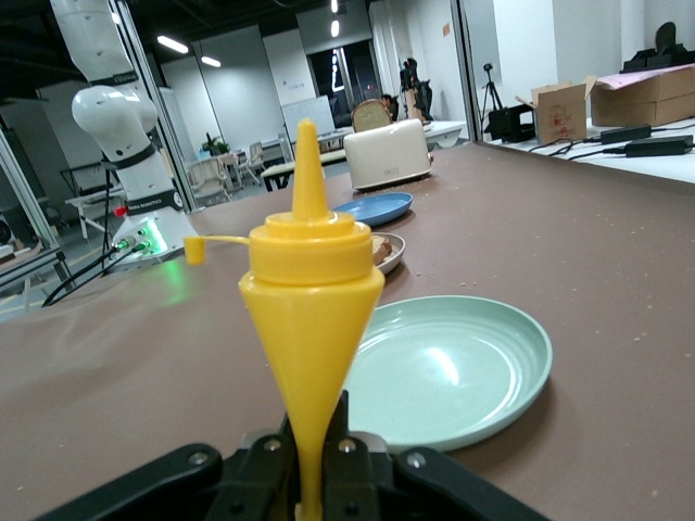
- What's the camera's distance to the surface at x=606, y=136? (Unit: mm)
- I'd estimate 1083 mm.
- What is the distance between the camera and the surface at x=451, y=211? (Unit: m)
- Estimated at 0.809 m.
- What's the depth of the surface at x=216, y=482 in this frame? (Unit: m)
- Looks like 0.108 m.
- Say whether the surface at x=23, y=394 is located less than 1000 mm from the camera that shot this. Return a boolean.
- True
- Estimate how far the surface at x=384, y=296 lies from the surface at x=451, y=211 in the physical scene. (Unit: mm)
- That's roughly 356 mm.
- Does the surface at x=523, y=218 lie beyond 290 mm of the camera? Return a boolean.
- True
